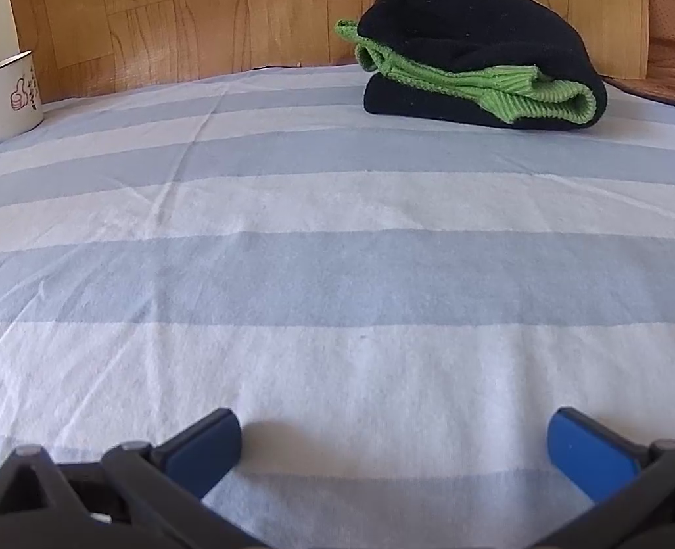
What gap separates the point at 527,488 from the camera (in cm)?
13.0

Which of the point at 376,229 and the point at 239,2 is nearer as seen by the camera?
the point at 376,229

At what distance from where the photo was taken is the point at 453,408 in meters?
0.156

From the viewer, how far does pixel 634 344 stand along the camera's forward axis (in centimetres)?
16.7

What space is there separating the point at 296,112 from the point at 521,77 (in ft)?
0.581

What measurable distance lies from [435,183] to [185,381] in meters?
0.173

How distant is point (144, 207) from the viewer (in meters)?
0.280

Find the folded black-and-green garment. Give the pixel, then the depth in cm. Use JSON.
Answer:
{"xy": [480, 60], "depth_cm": 31.6}

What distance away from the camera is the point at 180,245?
0.805 ft

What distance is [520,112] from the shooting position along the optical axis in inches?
12.15

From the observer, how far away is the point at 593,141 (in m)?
0.314

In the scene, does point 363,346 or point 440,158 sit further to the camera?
point 440,158

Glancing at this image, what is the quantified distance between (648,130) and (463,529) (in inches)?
14.38

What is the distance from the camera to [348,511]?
13.2 centimetres

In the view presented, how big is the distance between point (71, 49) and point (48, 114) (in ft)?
0.317

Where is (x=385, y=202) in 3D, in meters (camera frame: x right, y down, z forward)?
(0.025, -0.038, 0.258)

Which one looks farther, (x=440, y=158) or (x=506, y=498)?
(x=440, y=158)

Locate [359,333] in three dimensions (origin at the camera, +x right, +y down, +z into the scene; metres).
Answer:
(0.008, 0.022, 0.187)
